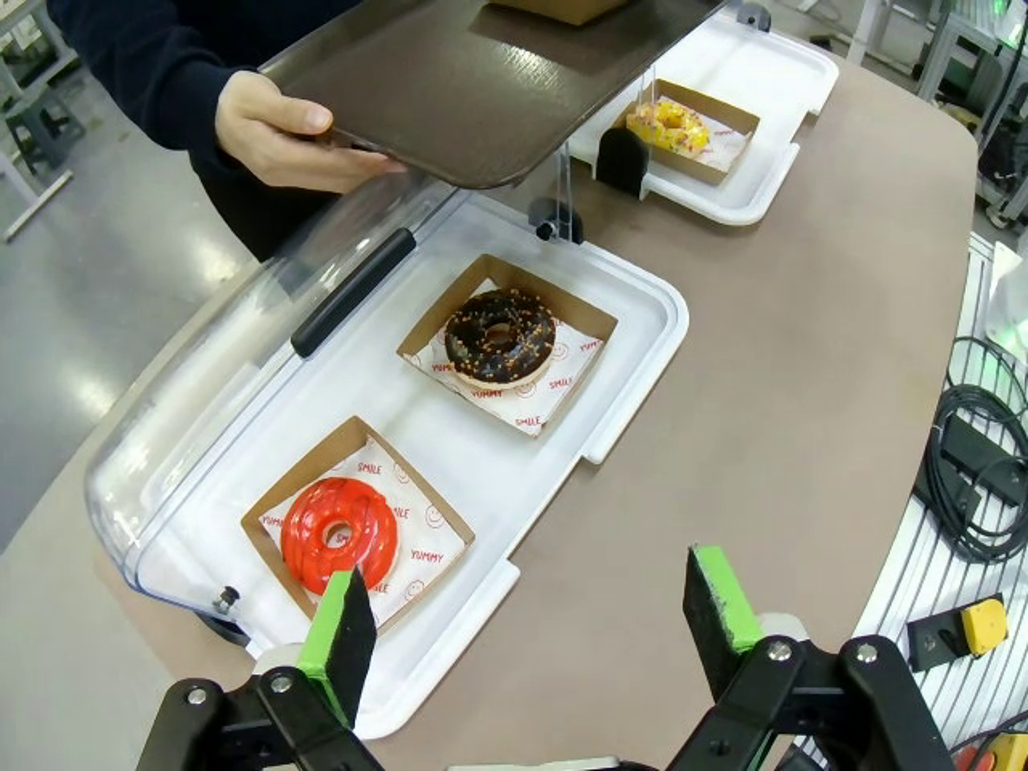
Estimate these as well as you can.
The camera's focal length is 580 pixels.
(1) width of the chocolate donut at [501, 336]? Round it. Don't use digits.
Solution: nine centimetres
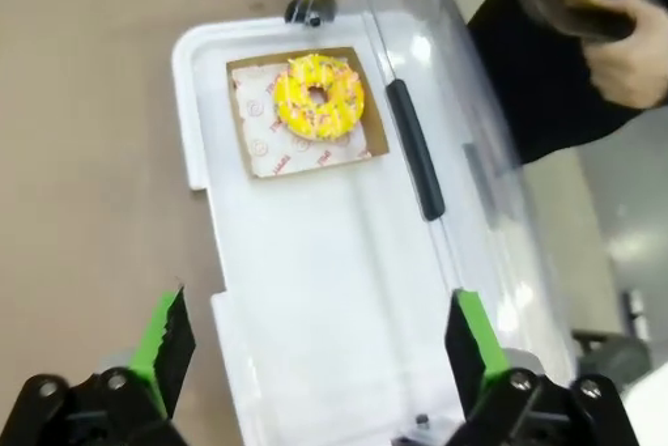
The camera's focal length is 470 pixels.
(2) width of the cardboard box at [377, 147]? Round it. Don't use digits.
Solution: fifteen centimetres
